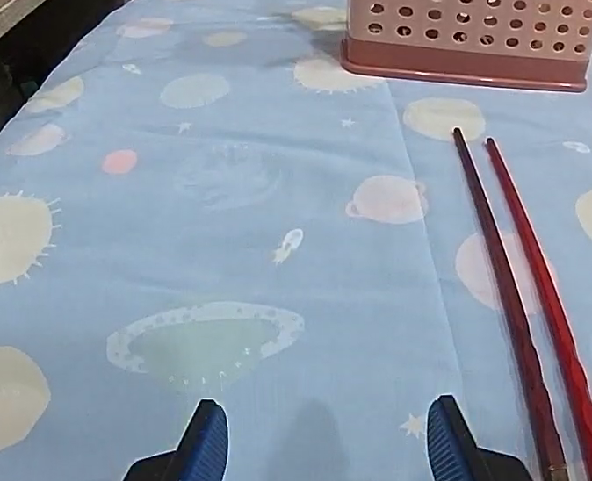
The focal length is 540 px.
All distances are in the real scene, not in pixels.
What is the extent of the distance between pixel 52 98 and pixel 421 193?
256 mm

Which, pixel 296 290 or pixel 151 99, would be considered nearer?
pixel 296 290

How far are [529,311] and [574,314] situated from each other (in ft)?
0.070

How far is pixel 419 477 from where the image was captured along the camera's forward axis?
16.0cm

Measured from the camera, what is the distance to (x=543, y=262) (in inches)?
8.78

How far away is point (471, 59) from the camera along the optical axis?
34.3 cm

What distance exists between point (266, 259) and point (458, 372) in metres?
0.093

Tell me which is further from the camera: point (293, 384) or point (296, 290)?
point (296, 290)

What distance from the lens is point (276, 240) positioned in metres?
0.238

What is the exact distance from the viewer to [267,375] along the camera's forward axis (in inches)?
7.46

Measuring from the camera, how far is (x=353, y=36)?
13.67 inches

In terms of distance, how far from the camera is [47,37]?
583mm

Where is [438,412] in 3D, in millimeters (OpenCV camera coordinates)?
(31, 38, 112)

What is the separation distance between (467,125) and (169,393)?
23.0cm

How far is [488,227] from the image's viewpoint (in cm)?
24.1

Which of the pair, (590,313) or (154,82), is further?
(154,82)

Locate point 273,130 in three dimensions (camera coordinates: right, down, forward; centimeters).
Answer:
(-1.3, -6.3, 30.3)
